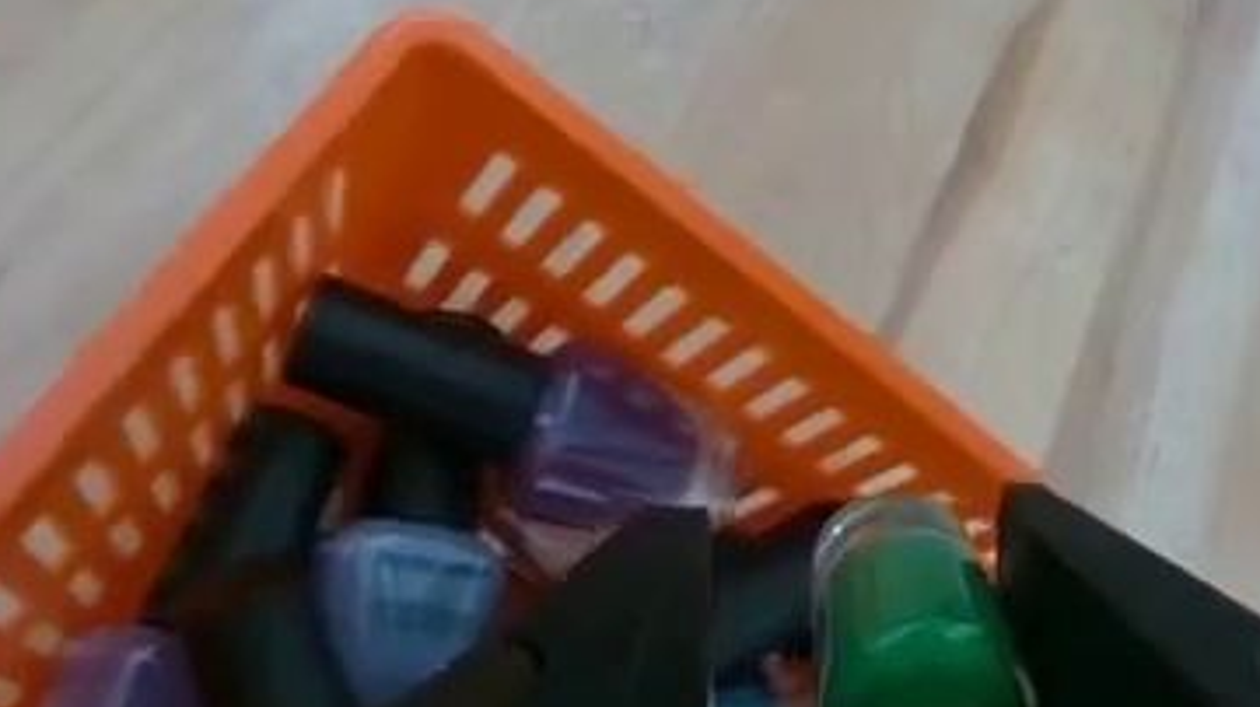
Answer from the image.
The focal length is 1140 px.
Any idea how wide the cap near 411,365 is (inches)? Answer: 0.6 in
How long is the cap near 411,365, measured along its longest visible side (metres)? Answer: 0.030 m
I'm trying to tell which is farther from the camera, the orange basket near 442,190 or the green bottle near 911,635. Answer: the orange basket
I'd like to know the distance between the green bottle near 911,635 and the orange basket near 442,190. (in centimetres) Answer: 8.7 cm
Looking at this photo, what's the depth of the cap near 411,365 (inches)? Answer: 5.6 in
